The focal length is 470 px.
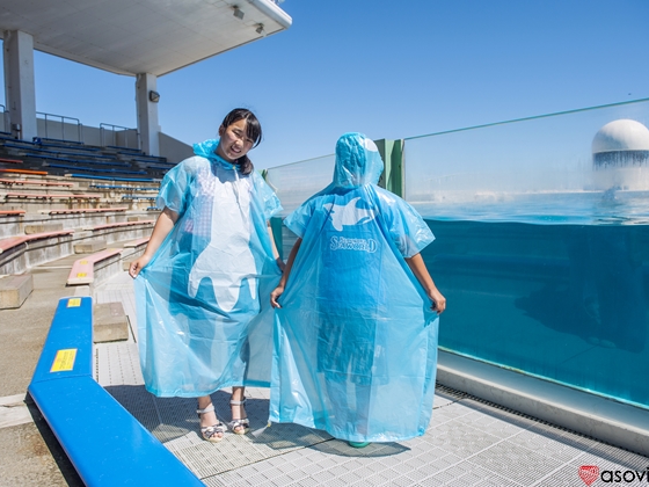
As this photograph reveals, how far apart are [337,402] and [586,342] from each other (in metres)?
1.30

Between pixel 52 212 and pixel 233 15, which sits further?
pixel 233 15

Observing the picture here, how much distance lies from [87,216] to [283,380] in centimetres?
1006

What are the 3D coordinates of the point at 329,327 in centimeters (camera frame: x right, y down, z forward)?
(2, 37, 210)

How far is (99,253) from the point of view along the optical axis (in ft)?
24.2

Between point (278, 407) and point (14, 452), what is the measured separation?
105 centimetres

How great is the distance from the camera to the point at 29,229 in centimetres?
790

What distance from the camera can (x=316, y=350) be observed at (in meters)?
2.16

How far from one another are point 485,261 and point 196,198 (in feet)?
5.61

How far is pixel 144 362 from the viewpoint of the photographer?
7.39ft

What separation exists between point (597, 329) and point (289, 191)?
2.98 m

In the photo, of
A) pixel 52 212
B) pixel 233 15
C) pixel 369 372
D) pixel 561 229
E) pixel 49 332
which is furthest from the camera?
pixel 233 15

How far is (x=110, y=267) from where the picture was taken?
7.08 meters

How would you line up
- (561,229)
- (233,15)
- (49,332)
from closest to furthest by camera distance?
(561,229), (49,332), (233,15)

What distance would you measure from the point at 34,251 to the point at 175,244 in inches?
209

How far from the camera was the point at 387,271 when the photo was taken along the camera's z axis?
2.09 m

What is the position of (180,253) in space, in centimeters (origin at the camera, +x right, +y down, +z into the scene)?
(-70, 5, 228)

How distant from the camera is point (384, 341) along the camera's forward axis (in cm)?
206

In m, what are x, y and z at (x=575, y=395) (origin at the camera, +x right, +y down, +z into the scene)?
(1.28, 0.78, 2.43)

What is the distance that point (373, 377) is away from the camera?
2059 mm

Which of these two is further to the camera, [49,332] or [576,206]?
[49,332]

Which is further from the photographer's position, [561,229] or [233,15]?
[233,15]

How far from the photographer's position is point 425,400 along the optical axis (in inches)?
84.5
